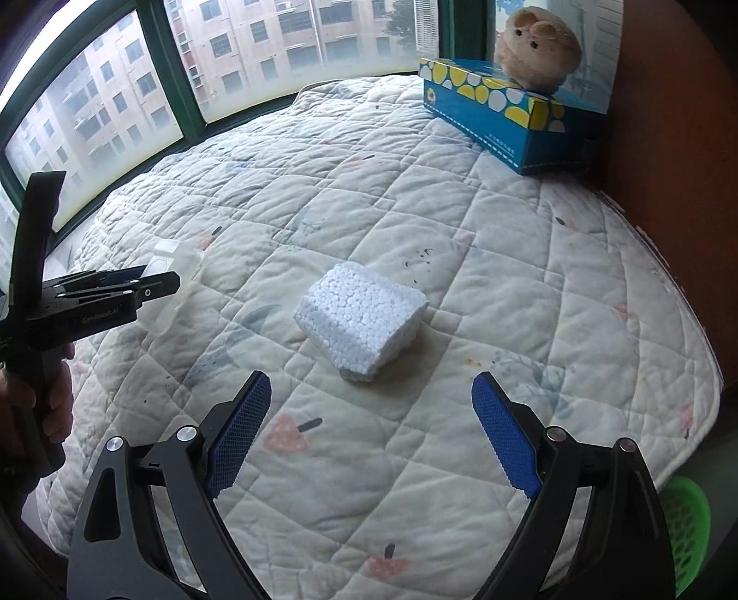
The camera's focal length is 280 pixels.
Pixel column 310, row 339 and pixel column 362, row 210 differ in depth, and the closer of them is pixel column 310, row 339.
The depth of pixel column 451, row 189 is 244 mm.
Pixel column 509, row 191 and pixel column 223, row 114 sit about 593 mm from each other.
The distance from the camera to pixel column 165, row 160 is 425 mm.
